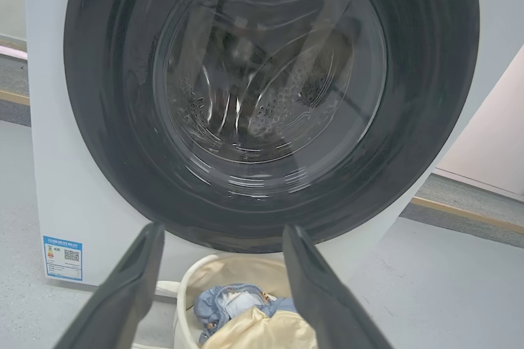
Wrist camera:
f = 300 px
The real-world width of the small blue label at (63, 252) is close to 6.8 centimetres.
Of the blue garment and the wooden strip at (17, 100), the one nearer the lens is the blue garment.
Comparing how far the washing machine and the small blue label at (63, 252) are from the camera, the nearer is the washing machine.
